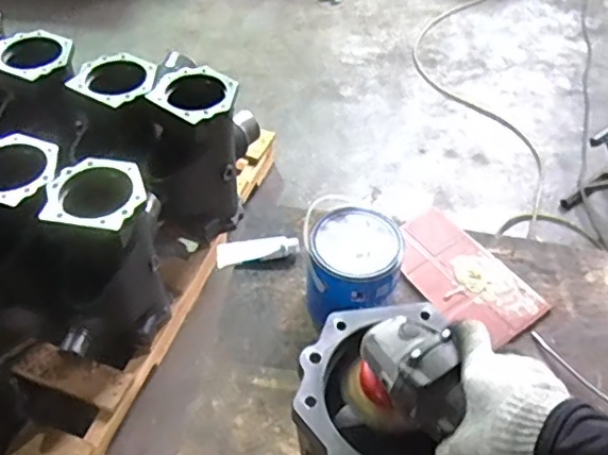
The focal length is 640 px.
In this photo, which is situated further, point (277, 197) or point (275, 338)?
point (277, 197)

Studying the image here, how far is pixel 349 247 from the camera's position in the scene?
1.023 m

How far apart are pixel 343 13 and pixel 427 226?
1.868m

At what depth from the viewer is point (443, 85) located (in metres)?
2.477

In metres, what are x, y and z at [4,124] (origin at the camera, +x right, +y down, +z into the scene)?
(-0.724, -0.248, 1.549)

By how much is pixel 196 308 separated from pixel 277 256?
0.578 metres

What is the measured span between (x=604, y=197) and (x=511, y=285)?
0.994 meters

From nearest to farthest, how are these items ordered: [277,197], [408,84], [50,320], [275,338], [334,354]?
1. [334,354]
2. [275,338]
3. [50,320]
4. [277,197]
5. [408,84]

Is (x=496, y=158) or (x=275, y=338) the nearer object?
(x=275, y=338)

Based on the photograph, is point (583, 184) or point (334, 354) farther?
point (583, 184)

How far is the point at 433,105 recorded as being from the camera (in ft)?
7.863

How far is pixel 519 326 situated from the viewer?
1.093 m

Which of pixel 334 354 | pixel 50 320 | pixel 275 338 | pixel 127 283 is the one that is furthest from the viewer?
pixel 50 320

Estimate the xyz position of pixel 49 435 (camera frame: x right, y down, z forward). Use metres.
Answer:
(-0.523, 0.427, 1.317)

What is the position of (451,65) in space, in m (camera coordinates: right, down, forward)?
(0.582, -0.640, 2.531)

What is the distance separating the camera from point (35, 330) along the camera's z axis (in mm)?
1459

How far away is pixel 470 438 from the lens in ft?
1.455

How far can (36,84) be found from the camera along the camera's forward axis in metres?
1.493

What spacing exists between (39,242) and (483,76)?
1.868m

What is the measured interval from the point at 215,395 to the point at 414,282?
40.6 centimetres

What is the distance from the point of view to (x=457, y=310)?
3.606 feet

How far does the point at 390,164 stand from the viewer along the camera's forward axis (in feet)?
7.045

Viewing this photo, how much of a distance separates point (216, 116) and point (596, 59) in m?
1.892
